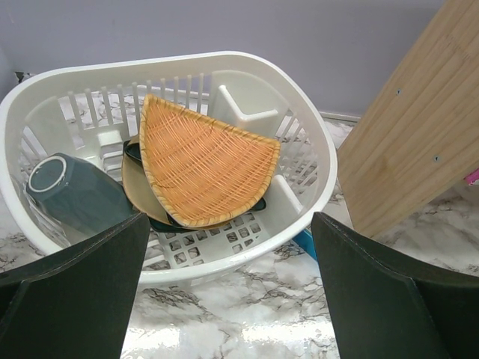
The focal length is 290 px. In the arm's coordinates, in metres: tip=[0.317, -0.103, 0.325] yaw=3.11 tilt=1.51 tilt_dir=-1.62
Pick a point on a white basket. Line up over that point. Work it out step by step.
White basket: pixel (73, 111)
Going straight down, the gripper lands at: (188, 329)
Error right in the image ≈ -0.200 m
Error up in the image ≈ 0.263 m
Image right, in the arm's axes = (cos(yaw), sin(yaw)) = (cos(3.11), sin(3.11)) = (-1.000, 0.032)
Image up, in the arm's axes = (-sin(yaw), cos(yaw)) = (-0.032, -1.000)
Move = error right * image right + error up * image up = -0.200 * (-1.000, 0.032) + 0.263 * (-0.032, -1.000) = (0.192, -0.269) m
Goal = tip + move = (0.317, -0.103) + (0.192, -0.269) = (0.509, -0.372) m
Length of the move = sqrt(0.192^2 + (-0.269)^2) = 0.330 m
Lined up before the move (within 0.02 m)? 0.330 >= 0.02, so no
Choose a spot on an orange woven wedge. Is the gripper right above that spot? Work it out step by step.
Orange woven wedge: pixel (208, 167)
Going straight down, the gripper lands at: (188, 329)
Error right in the image ≈ 0.005 m
Error up in the image ≈ 0.218 m
Image right, in the arm's axes = (cos(yaw), sin(yaw)) = (cos(3.11), sin(3.11)) = (-1.000, 0.032)
Image up, in the arm's axes = (-sin(yaw), cos(yaw)) = (-0.032, -1.000)
Move = error right * image right + error up * image up = 0.005 * (-1.000, 0.032) + 0.218 * (-0.032, -1.000) = (-0.012, -0.218) m
Goal = tip + move = (0.317, -0.103) + (-0.012, -0.218) = (0.305, -0.321) m
Length of the move = sqrt((-0.012)^2 + (-0.218)^2) = 0.218 m
Lined up (within 0.02 m)? 0.218 >= 0.02, so no
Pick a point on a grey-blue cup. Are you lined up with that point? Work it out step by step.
Grey-blue cup: pixel (72, 191)
Going straight down, the gripper lands at: (188, 329)
Error right in the image ≈ -0.149 m
Error up in the image ≈ 0.111 m
Image right, in the arm's axes = (cos(yaw), sin(yaw)) = (cos(3.11), sin(3.11)) = (-1.000, 0.032)
Image up, in the arm's axes = (-sin(yaw), cos(yaw)) = (-0.032, -1.000)
Move = error right * image right + error up * image up = -0.149 * (-1.000, 0.032) + 0.111 * (-0.032, -1.000) = (0.145, -0.116) m
Goal = tip + move = (0.317, -0.103) + (0.145, -0.116) = (0.462, -0.219) m
Length of the move = sqrt(0.145^2 + (-0.116)^2) = 0.186 m
Lined up (within 0.02 m)? 0.186 >= 0.02, so no
